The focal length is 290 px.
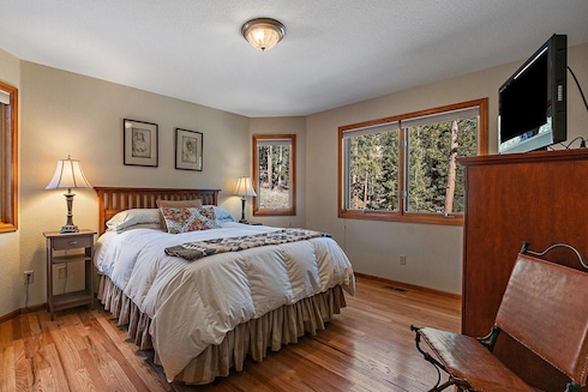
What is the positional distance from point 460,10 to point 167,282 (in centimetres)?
269

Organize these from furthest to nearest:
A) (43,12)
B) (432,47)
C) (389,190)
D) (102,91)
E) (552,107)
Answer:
(389,190) → (102,91) → (432,47) → (43,12) → (552,107)

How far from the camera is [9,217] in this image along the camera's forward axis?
8.43 ft

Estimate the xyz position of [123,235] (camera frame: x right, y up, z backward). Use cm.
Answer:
(-168, -38, -271)

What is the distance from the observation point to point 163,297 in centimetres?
171

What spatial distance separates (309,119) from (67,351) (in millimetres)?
4141

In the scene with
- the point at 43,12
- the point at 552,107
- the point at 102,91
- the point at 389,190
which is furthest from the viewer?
the point at 389,190

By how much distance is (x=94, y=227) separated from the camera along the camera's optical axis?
315 centimetres

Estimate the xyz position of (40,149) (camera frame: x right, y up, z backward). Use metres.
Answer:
(-2.59, 0.48, -2.76)

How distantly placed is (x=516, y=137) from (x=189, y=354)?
243 cm

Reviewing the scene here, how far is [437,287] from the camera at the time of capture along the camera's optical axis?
3561 millimetres

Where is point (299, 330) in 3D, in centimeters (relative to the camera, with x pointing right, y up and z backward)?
(3, -107, -235)

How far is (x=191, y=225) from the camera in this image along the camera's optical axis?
3.10 metres

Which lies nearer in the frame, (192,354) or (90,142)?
(192,354)

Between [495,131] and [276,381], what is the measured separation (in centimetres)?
313

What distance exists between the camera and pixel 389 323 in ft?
8.99

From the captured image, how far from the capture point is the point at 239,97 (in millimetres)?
3903

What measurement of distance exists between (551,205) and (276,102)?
332 cm

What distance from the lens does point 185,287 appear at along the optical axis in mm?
1694

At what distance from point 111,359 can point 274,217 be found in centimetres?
312

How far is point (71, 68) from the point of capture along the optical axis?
9.41 feet

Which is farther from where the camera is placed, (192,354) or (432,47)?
(432,47)

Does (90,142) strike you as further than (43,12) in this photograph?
Yes
